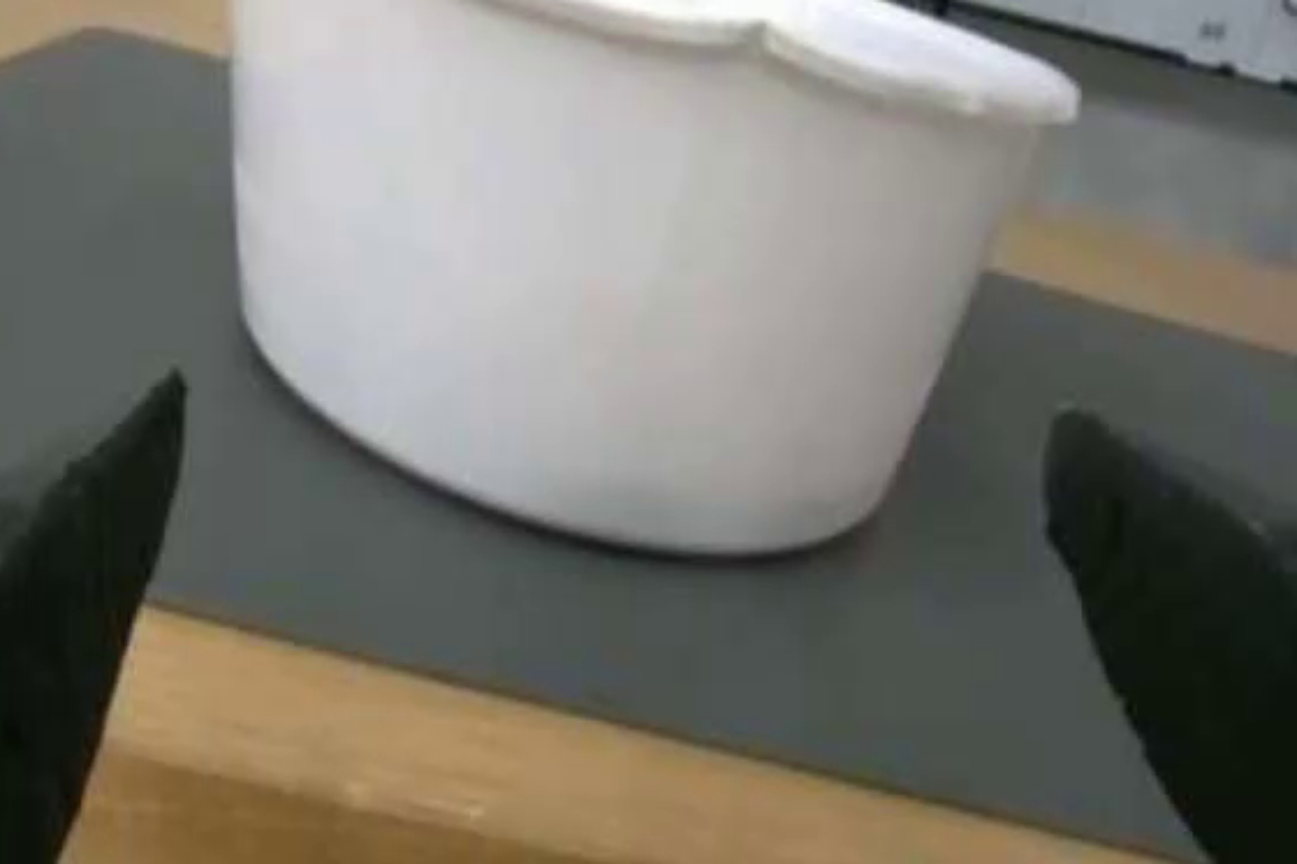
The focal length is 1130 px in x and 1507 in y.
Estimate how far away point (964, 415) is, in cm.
40.0
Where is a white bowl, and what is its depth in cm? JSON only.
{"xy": [621, 214], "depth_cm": 22.3}
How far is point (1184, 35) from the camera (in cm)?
277.0
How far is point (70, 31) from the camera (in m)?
0.554
